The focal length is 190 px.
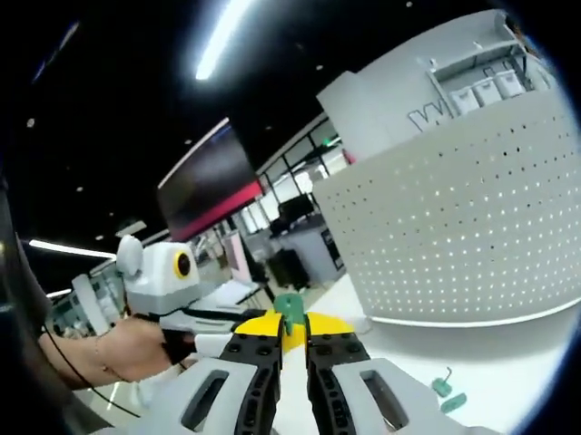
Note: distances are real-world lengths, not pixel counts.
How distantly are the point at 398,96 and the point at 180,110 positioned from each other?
9.450 ft

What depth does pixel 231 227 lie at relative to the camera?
0.89 meters

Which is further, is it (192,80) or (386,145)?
(386,145)

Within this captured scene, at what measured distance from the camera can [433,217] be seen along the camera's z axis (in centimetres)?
24.0

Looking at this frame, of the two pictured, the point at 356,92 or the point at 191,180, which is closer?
the point at 191,180

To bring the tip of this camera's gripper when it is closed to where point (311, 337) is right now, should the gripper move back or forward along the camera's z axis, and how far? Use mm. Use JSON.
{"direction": "back", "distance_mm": 50}

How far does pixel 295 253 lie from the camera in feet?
8.86

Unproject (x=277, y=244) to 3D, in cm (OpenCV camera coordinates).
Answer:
(-25.8, 30.8, 295.6)

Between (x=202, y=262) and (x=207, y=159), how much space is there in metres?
4.06

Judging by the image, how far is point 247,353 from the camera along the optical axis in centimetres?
6.0

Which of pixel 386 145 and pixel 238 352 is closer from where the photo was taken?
pixel 238 352

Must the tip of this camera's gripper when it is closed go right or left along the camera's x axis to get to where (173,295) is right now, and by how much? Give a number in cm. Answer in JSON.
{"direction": "left", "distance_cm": 11.7}

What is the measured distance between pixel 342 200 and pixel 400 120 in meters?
2.60

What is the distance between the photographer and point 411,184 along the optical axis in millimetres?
249

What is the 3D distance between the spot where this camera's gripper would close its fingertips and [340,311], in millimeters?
480

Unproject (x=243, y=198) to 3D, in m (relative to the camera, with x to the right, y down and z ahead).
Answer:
(-0.181, -0.095, 0.672)

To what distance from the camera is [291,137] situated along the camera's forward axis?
13.770 ft

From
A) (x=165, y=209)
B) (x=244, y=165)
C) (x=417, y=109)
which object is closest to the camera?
(x=244, y=165)

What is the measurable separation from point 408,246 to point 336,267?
232.1cm

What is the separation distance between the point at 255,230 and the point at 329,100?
14.236 feet

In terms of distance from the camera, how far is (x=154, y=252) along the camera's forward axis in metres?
0.14

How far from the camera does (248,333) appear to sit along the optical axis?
7.7 cm

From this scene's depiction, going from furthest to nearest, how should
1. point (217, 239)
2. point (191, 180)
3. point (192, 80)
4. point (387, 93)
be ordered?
point (217, 239) > point (387, 93) > point (192, 80) > point (191, 180)

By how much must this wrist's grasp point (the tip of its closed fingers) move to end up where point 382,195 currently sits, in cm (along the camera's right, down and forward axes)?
(13.6, -10.4, 16.7)

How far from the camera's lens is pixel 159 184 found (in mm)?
811

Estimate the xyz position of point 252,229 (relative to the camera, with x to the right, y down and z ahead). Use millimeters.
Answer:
(-1295, 172, 5959)

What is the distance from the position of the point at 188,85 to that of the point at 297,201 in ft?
7.90
